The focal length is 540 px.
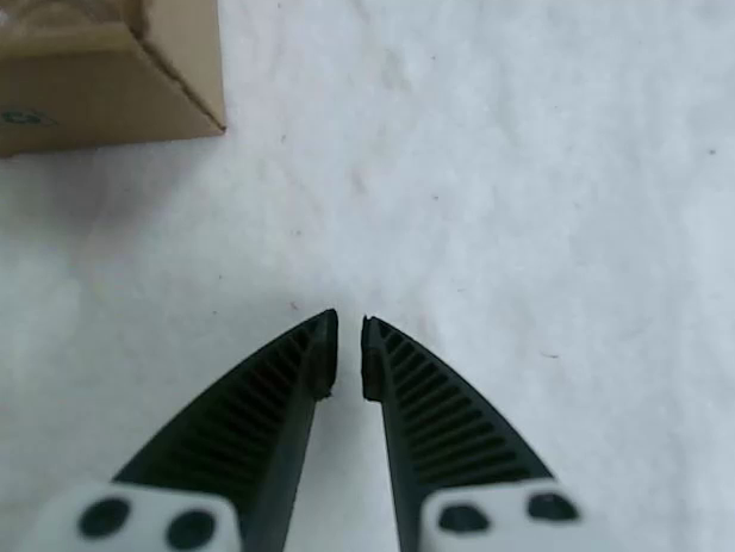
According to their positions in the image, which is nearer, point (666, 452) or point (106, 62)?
point (106, 62)

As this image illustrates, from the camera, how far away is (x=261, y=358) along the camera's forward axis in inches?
4.59

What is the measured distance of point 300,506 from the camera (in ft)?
0.478

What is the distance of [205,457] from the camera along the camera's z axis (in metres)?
0.089

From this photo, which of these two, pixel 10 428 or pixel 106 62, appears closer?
pixel 106 62

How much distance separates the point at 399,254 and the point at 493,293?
28mm

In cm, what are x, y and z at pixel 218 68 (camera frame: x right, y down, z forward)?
(-4.2, -5.8, 15.2)

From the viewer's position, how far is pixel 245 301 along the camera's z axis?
150 mm

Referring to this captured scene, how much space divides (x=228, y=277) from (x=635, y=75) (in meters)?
0.129

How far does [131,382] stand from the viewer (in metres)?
0.150

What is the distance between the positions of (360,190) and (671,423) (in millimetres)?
105

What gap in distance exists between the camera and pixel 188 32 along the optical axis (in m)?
0.125

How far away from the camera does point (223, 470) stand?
0.284 ft

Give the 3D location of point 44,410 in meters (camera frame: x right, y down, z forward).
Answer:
(-0.090, 0.037, 0.150)

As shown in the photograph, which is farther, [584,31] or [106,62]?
[584,31]

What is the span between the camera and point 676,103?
0.496ft

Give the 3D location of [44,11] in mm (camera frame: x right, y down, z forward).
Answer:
(-88, -72, 147)

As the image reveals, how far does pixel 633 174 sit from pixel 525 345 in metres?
0.056

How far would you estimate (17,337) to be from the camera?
0.152m

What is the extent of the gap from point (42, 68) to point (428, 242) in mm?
97

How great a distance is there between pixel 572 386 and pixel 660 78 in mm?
91
